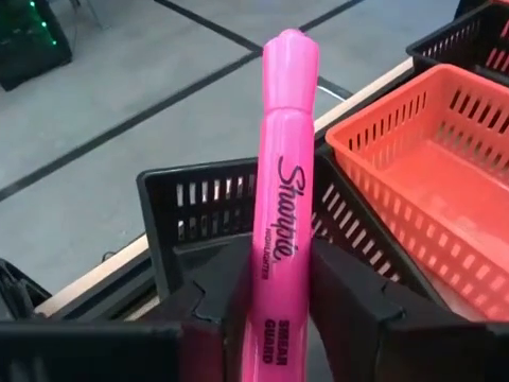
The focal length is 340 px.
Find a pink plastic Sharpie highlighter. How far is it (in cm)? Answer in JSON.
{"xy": [274, 350], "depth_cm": 9.1}
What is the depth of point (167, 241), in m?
0.188
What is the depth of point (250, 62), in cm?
196.7
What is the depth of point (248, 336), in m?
0.093
